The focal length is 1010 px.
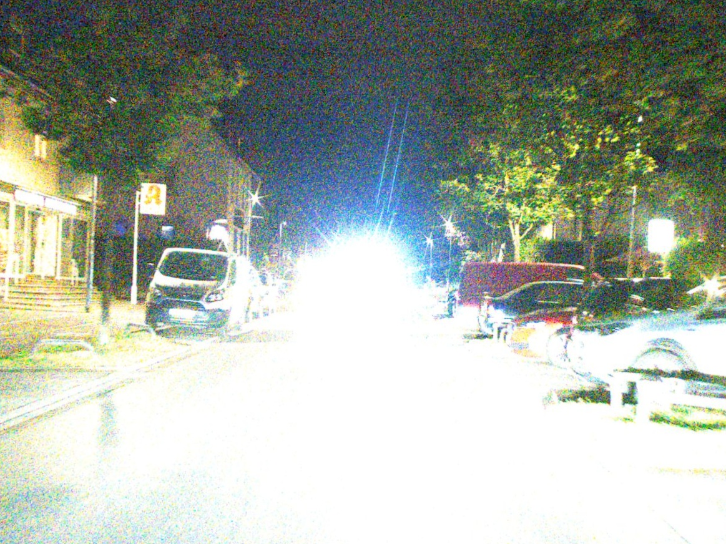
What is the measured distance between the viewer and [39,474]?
7475 millimetres

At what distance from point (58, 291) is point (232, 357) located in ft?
55.9

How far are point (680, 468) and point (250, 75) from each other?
12.6 m

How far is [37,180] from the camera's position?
35445 mm

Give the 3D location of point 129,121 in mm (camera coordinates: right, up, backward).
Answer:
(-4120, 2527, -18049)

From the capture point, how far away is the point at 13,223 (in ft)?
108

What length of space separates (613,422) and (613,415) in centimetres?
61

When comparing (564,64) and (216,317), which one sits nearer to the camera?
(564,64)

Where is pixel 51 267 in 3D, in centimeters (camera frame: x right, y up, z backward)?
(-1131, 15, -3723)

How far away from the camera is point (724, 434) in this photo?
841 cm

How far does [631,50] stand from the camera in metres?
17.7

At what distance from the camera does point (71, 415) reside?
1059cm

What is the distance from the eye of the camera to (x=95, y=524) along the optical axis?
20.2 feet

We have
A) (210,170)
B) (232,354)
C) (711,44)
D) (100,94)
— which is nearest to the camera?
(711,44)

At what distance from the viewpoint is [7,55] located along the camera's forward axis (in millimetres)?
33601

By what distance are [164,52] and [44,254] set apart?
21.1 m

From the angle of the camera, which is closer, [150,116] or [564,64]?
[150,116]

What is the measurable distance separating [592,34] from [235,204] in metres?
49.6

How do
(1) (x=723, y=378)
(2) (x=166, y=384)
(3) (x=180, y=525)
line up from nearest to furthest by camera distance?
(3) (x=180, y=525), (1) (x=723, y=378), (2) (x=166, y=384)

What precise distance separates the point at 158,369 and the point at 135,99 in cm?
463

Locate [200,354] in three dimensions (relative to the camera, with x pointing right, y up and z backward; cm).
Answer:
(-293, -143, -1829)

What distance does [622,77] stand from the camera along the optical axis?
18.9m

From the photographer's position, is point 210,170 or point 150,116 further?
point 210,170
